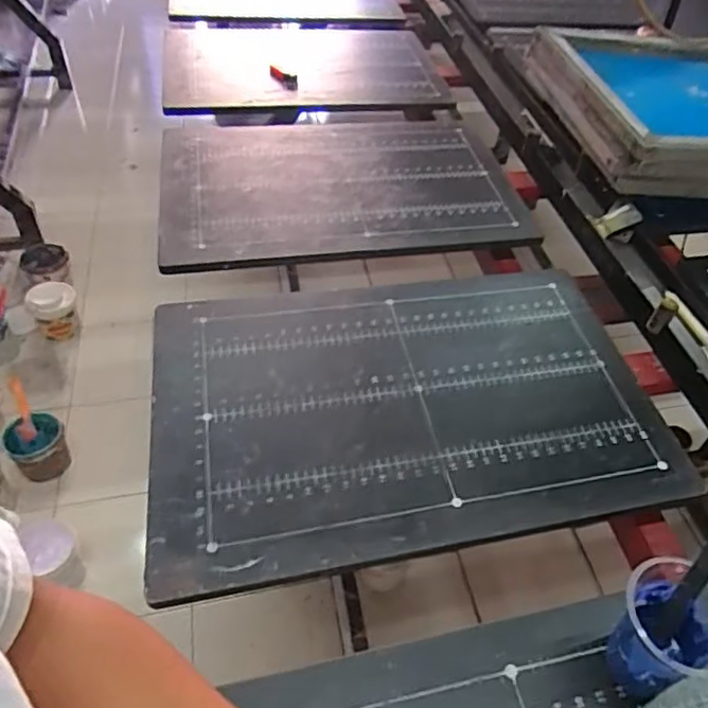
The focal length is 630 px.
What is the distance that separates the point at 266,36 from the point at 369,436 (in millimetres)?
1092

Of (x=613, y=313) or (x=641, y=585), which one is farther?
(x=613, y=313)

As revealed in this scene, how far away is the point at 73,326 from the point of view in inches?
75.99

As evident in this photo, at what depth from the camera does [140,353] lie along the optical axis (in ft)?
6.267

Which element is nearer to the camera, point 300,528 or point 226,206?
point 300,528

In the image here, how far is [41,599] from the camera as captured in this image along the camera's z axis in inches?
14.71

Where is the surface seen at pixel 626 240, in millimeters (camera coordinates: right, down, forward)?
(432, -181, 959)

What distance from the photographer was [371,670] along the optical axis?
22.27 inches

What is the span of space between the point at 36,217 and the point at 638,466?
6.493 feet

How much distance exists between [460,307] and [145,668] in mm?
601

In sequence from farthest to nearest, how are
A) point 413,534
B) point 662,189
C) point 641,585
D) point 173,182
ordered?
point 173,182 → point 662,189 → point 413,534 → point 641,585

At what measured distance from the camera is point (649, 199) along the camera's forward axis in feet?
3.240

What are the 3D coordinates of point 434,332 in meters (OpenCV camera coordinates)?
(0.108, -0.030, 0.839)

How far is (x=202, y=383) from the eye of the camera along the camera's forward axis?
2.542 feet

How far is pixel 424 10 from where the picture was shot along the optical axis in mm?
1596

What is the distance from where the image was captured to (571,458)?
709 mm

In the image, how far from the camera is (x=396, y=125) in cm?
117.0

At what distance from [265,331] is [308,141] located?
0.490 m

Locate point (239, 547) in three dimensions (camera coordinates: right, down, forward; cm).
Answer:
(-11.0, 18.7, 63.8)

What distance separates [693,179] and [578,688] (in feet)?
2.485

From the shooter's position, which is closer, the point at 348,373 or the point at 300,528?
the point at 300,528

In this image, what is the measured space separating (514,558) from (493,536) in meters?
0.894

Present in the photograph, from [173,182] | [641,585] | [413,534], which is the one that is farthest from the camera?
[173,182]
